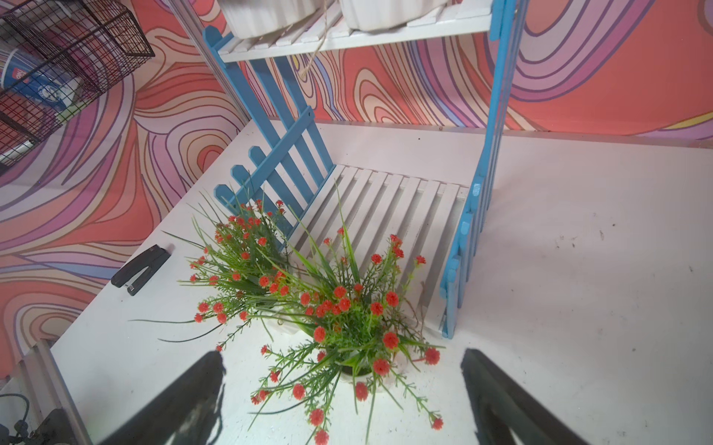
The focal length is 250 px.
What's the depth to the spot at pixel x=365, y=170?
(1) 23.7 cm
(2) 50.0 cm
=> (2)
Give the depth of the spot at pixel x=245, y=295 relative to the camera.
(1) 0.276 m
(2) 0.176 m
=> (1)
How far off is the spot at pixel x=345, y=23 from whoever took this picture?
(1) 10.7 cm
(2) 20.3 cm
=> (2)
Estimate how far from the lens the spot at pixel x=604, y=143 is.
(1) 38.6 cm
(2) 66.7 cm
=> (1)
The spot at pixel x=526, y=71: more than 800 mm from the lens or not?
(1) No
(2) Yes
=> (1)
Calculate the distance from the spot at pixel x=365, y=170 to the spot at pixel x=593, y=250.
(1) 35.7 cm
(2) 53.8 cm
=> (1)
